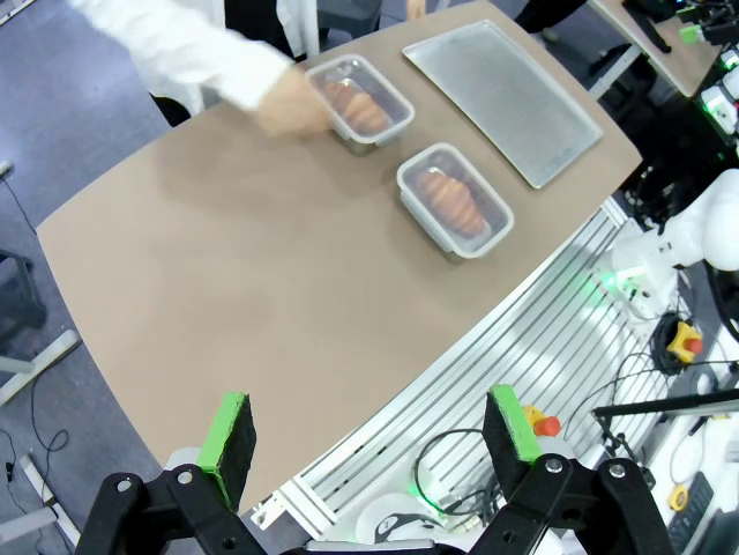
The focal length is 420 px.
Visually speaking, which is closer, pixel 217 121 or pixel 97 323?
pixel 97 323

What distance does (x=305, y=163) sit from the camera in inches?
27.17

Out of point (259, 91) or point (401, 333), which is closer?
point (259, 91)

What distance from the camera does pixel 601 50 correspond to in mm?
2344

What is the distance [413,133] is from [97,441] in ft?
4.889

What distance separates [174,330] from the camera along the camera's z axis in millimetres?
580

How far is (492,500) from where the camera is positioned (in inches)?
27.31

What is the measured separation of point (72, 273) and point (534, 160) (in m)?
0.883

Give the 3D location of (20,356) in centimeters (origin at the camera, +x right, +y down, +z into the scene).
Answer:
(-142.1, 29.7, 126.3)

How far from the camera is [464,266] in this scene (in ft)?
2.261

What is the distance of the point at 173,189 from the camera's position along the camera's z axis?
636mm

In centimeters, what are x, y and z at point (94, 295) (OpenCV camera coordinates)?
(-43.8, 1.9, 56.8)

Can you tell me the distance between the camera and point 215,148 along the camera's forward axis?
0.670 metres

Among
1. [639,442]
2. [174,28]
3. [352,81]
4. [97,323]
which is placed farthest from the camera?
[639,442]

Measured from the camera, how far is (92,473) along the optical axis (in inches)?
47.97

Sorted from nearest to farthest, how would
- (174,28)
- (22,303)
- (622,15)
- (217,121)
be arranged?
(174,28) < (217,121) < (22,303) < (622,15)

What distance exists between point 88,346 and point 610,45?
3445 millimetres

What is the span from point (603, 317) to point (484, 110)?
54.3 centimetres

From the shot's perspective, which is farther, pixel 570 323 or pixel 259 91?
pixel 570 323

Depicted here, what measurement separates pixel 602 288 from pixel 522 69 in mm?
555

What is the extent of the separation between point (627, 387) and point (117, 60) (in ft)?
8.268

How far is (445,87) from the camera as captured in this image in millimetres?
796

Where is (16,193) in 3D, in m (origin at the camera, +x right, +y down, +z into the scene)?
(-1.628, -0.416, 1.409)
